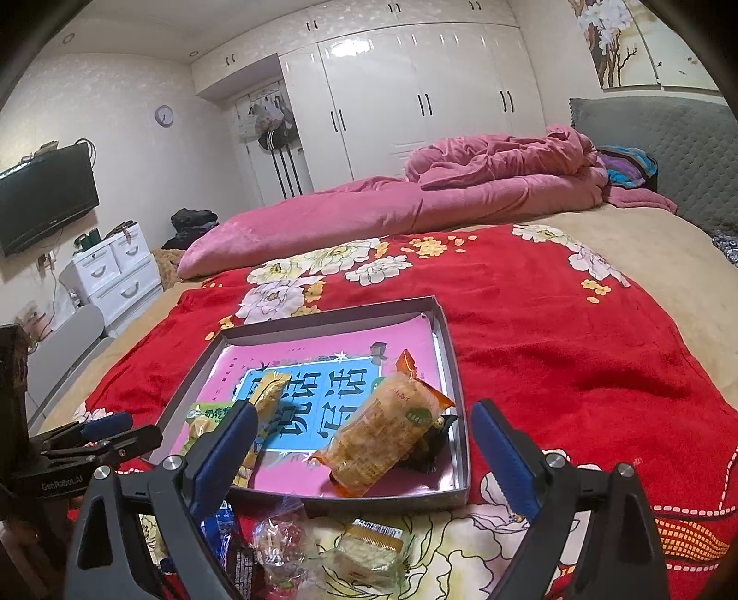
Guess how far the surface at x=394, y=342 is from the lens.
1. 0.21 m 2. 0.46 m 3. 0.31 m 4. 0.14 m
3.

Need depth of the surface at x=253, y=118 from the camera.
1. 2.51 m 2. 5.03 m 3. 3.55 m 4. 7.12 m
1.

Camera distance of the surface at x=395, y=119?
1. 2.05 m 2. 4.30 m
1.

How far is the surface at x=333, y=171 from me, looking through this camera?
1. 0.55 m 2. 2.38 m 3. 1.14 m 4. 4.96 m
2.

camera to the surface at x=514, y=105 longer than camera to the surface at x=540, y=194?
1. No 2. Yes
2.

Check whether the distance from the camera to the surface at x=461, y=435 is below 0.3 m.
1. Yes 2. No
1.

